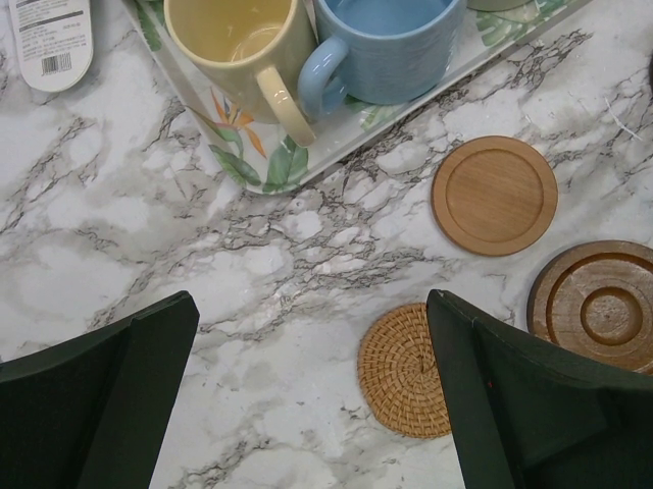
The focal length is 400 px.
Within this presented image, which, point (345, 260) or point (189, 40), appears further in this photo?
point (345, 260)

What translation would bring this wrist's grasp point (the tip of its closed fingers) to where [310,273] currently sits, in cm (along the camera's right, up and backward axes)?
(-0.8, 0.0, -16.5)

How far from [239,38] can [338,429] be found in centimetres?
31.1

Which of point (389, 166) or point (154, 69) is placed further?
point (154, 69)

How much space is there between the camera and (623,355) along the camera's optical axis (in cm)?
27.5

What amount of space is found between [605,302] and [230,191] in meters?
0.29

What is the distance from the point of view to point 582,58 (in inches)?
11.68

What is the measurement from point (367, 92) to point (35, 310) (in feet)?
1.09

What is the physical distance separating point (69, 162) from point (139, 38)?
0.12m

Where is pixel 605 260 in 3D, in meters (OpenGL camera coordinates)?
(0.194, -0.007, -0.279)

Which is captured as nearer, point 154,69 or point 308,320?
point 308,320

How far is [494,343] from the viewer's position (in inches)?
3.63

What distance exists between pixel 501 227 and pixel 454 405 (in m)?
0.20

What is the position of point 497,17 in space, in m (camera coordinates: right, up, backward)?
(0.127, 0.176, -0.300)

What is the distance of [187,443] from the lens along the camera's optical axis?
320mm

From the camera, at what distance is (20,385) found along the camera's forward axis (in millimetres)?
66

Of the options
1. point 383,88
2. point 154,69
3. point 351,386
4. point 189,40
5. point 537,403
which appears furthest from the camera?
point 154,69

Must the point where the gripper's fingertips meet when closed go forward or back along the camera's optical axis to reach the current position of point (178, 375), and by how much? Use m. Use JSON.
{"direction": "back", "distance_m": 0.018}

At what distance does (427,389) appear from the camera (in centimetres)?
29.3

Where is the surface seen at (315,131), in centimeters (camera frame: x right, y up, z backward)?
(-1.1, 9.3, -31.4)

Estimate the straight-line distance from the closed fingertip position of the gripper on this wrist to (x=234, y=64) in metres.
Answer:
0.15

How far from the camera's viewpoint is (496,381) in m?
0.09

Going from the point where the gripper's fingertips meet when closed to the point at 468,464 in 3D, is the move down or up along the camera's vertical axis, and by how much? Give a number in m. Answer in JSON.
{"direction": "down", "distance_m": 0.041}

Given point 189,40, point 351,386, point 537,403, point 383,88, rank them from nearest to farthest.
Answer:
1. point 537,403
2. point 189,40
3. point 383,88
4. point 351,386

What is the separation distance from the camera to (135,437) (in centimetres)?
10.2

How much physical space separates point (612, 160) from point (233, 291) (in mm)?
304

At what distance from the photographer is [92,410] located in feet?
0.28
